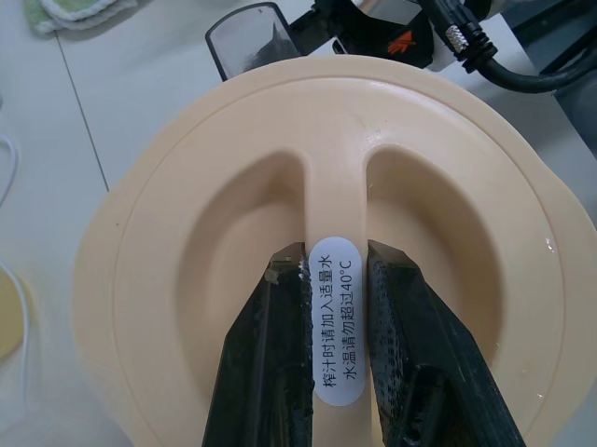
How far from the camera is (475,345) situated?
0.208 ft

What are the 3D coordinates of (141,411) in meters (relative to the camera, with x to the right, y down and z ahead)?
(-0.039, 0.048, 0.092)

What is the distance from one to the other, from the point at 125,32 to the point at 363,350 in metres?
0.398

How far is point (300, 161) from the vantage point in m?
0.101

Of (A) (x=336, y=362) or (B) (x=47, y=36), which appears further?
(B) (x=47, y=36)

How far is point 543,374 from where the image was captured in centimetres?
9.0

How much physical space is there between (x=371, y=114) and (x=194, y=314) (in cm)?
7.6

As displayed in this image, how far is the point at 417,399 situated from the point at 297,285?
31 mm

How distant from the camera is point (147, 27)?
36.0 cm

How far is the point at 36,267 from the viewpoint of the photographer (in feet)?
1.095

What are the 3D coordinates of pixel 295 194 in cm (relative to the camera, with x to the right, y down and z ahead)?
(0.0, -0.9, 10.9)

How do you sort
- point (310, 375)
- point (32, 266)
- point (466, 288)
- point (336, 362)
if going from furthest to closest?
point (32, 266) → point (466, 288) → point (336, 362) → point (310, 375)

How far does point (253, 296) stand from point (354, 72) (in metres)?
0.073

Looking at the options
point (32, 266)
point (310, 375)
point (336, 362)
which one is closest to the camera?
point (310, 375)

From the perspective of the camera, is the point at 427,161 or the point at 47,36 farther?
the point at 47,36

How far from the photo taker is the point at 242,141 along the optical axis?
10.3cm

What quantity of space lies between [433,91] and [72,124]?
35.8 centimetres

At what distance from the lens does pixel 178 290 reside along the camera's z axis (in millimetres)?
99

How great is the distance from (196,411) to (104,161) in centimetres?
31.0

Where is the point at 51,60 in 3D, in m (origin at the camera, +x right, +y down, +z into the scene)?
(-0.246, -0.164, 0.368)

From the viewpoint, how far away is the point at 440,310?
69 mm

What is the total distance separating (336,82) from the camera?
0.349 feet

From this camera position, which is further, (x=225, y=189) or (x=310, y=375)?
(x=225, y=189)
